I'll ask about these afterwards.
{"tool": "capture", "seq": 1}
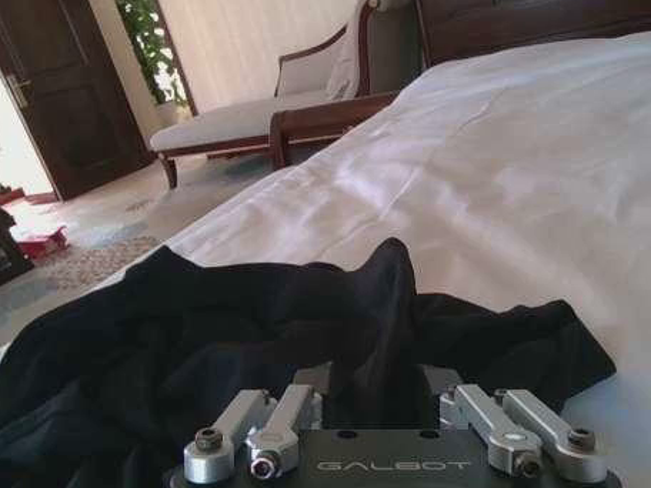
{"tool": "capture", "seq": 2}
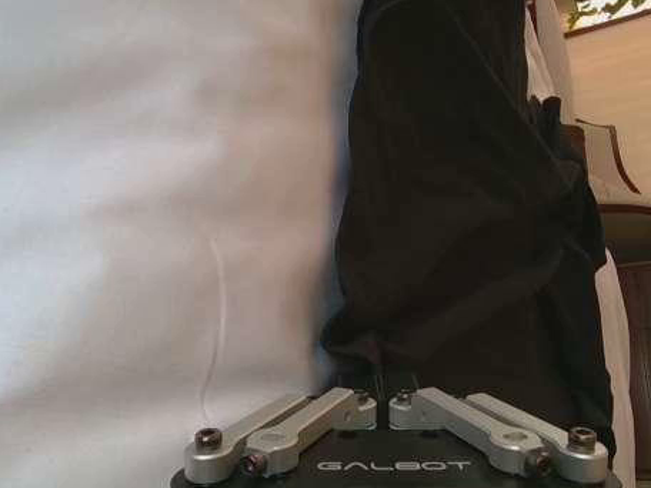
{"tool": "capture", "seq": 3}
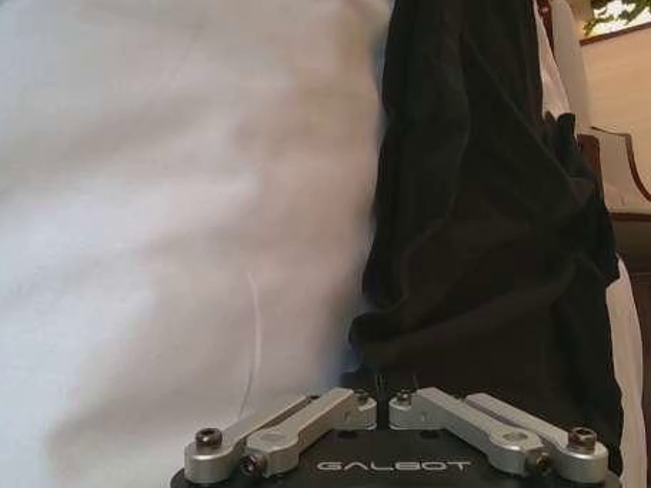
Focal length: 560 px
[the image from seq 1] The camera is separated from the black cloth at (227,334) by 12.7 inches.
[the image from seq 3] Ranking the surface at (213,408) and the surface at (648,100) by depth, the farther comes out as the surface at (648,100).
